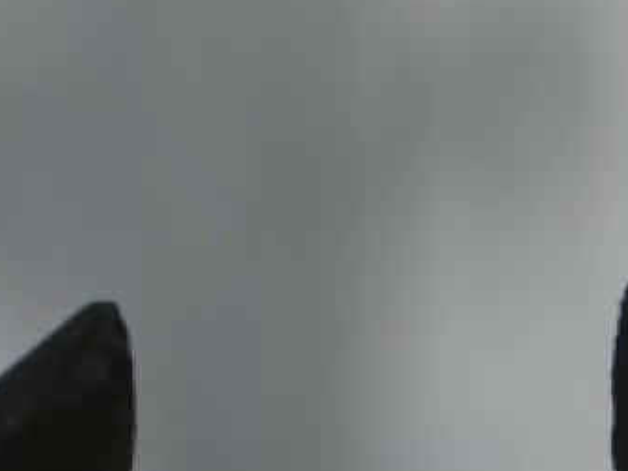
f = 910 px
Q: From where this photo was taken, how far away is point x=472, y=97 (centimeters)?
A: about 16.5 centimeters
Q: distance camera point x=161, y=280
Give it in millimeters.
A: about 162 millimeters
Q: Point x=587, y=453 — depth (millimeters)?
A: about 177 millimeters
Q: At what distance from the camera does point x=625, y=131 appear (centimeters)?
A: about 17.0 centimeters
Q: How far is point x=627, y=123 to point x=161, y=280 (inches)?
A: about 3.6 inches
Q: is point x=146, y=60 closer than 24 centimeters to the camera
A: yes
